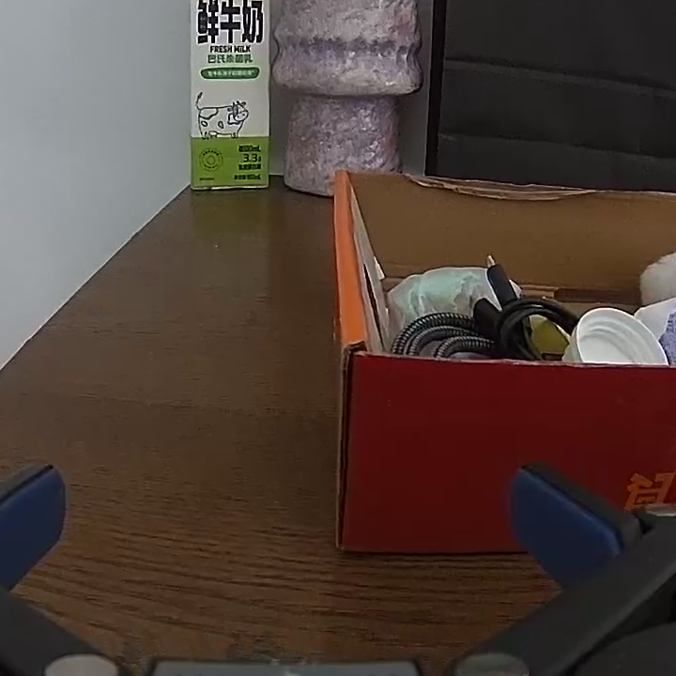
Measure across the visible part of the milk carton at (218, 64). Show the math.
Physical span ≈ 6.8 cm
Edge pixels: (192, 64), (268, 64)
Span in the image = 268 − 192 = 76 px
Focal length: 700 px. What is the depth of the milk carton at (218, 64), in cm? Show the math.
Distance from the camera = focal length × physical span ÷ span in the image = 700 × 6.8 ÷ 76 = 62.6 cm
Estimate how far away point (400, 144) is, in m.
0.64
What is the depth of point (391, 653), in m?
0.17
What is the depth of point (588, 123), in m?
0.56
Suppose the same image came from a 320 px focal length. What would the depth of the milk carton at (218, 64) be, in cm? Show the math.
Distance from the camera = focal length × physical span ÷ span in the image = 320 × 6.8 ÷ 76 = 28.6 cm
